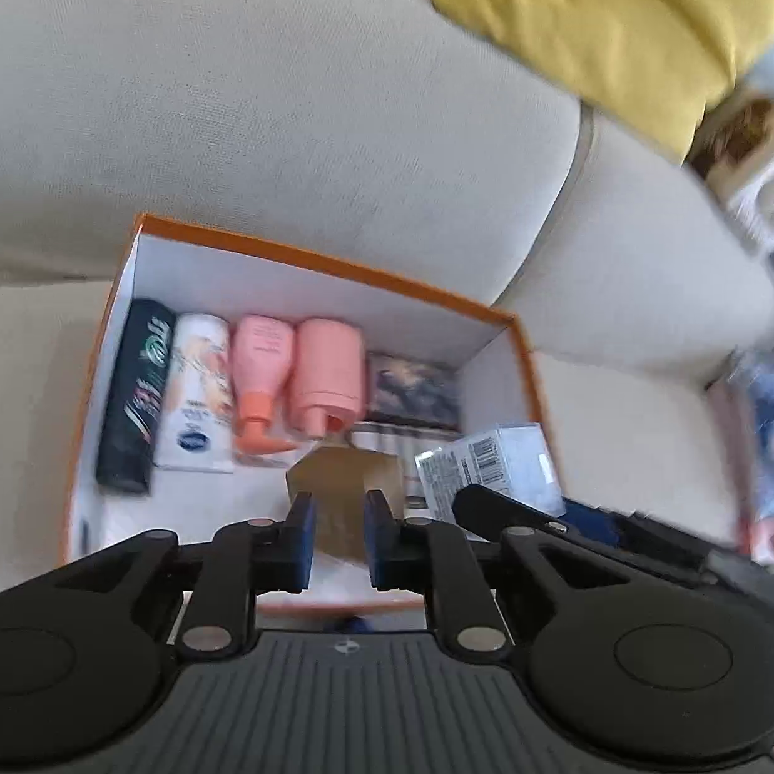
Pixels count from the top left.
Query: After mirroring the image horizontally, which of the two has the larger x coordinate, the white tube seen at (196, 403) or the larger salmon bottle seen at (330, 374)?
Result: the white tube
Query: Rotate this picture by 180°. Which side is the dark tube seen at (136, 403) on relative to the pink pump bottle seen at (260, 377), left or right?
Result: right
